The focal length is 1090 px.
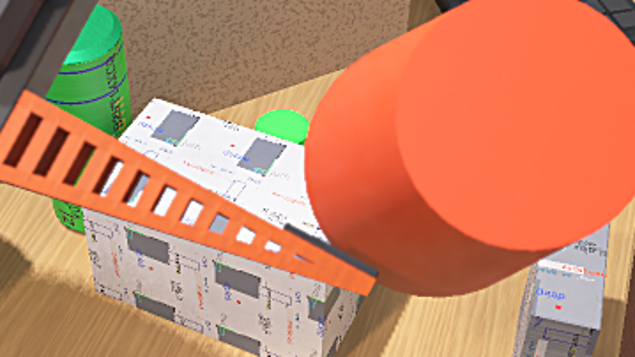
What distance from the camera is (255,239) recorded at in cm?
24.6

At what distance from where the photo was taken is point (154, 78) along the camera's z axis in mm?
671

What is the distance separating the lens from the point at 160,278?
568 mm

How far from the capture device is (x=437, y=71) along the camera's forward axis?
0.213m

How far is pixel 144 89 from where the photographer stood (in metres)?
0.672

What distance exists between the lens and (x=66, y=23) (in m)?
0.245

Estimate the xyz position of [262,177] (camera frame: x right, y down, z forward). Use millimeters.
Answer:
(-28, -1, 554)

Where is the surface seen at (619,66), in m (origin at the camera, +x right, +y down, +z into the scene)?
(0.058, -0.022, 0.216)

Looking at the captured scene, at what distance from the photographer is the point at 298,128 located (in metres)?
0.652

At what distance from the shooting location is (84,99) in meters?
0.560
